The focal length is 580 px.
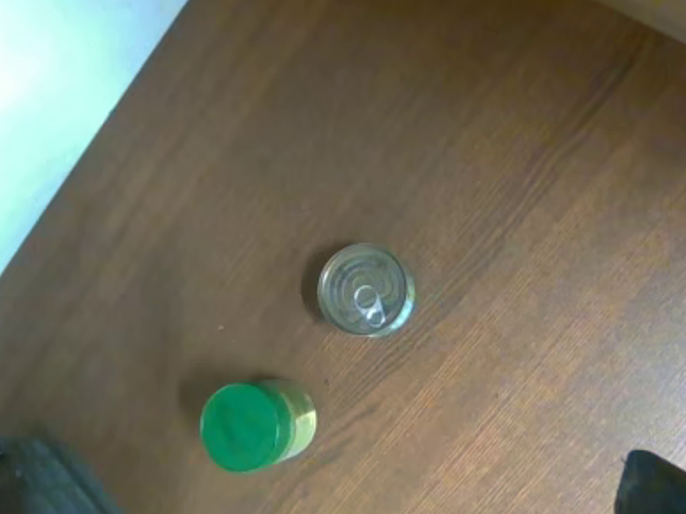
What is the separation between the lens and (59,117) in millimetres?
575

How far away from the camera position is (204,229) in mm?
557

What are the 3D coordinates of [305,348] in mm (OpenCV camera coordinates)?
(-33, 81, 506)

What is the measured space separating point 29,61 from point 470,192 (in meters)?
0.41

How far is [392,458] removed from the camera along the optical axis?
1.532 feet

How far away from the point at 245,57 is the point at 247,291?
23.5cm

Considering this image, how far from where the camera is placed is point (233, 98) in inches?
22.51

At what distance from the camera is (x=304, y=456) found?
1.606 feet

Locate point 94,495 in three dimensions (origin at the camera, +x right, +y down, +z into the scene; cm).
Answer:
(-23.4, 22.4, 52.5)

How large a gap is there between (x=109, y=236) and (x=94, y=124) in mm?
125

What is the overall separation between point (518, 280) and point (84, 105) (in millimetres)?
461

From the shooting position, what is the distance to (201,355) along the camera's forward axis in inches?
21.09

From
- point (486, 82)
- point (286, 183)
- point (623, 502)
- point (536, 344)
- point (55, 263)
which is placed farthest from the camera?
point (55, 263)

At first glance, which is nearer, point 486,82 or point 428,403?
point 428,403

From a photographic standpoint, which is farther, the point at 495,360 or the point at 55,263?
the point at 55,263

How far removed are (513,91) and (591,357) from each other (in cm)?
22.5

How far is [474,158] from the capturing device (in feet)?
1.60

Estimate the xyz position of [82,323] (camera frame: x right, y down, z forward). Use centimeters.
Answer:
(-27.0, 6.9, 58.3)

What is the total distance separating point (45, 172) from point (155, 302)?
0.19 m

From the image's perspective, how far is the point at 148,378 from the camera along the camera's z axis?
0.55 meters

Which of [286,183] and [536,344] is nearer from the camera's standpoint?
[536,344]

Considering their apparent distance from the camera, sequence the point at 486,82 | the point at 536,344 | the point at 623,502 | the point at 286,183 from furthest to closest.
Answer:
1. the point at 286,183
2. the point at 486,82
3. the point at 536,344
4. the point at 623,502

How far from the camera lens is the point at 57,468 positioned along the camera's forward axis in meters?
0.52
